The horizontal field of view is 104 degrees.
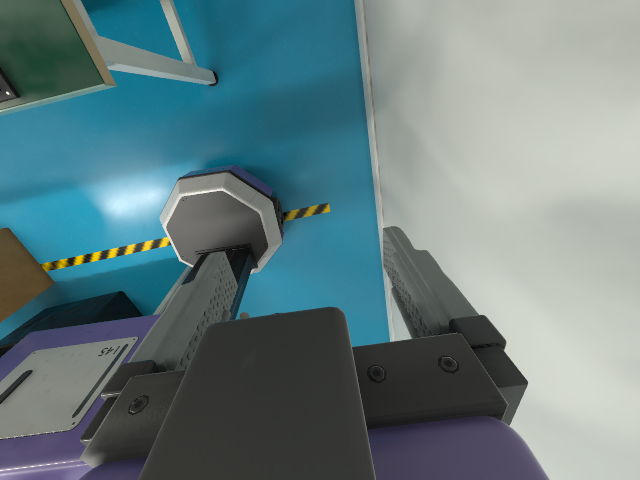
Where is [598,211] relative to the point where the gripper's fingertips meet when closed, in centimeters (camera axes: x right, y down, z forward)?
(27.8, -3.9, 8.7)

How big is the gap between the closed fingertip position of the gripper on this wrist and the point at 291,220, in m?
1.181

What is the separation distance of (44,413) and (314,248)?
3.734ft

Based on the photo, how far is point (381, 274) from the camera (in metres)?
1.525

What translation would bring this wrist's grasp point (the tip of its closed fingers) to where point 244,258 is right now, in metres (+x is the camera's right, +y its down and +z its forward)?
(-0.303, 0.065, 0.884)

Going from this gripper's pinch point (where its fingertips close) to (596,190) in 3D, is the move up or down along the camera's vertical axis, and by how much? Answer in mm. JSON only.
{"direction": "up", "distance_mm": 59}

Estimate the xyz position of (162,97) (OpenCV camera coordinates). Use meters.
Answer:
(-0.644, -0.583, 1.032)

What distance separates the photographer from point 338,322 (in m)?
0.051

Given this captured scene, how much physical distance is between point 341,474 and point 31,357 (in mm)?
680

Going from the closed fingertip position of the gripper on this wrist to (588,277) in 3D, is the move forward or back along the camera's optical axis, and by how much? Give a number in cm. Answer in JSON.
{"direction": "forward", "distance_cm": 11.0}

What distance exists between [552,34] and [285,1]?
99.0cm

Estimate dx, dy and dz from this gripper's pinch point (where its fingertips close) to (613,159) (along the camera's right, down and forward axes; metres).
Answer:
(0.268, -0.083, 0.065)

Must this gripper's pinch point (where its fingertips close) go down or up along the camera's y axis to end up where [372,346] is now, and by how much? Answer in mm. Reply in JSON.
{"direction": "down", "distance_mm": 18}

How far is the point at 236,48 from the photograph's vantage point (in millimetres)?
966

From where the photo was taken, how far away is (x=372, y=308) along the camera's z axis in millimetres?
1657

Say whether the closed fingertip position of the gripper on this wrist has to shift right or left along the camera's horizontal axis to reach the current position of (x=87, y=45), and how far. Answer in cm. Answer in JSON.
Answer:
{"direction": "left", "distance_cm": 32.9}

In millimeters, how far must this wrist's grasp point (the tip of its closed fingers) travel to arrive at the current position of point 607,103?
295

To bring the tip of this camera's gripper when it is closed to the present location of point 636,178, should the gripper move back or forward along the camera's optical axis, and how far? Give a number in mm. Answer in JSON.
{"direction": "forward", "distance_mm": 52}

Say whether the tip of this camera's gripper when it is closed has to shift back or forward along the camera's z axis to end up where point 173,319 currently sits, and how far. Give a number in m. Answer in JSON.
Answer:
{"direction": "back", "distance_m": 0.054}

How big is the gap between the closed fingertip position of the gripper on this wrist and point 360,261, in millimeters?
1341
